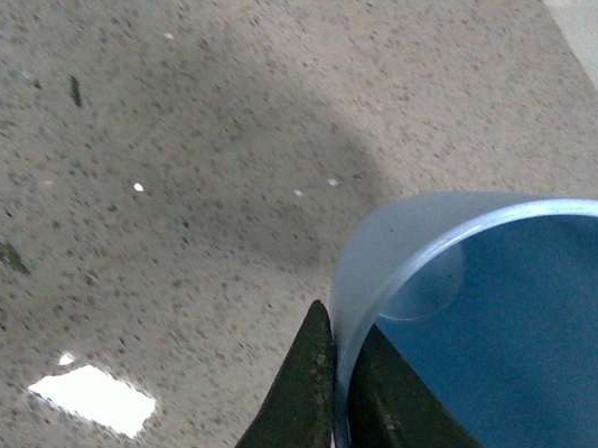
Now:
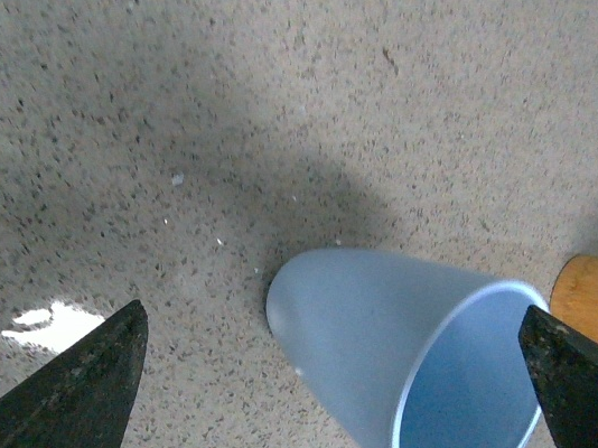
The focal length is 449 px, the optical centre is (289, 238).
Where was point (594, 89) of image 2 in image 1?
out of view
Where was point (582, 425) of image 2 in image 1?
on the gripper
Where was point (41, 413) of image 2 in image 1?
on the gripper
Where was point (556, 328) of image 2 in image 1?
on the gripper
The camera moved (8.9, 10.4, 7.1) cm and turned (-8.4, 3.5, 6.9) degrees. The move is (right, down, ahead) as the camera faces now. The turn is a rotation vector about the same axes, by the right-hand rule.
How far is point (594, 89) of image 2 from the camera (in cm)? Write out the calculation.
Match in image 1: out of view, so can't triangulate
Depth: about 35.5 cm
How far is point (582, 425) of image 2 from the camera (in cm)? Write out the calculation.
Match in image 1: it moves with the camera, so can't triangulate
Depth: about 8.2 cm
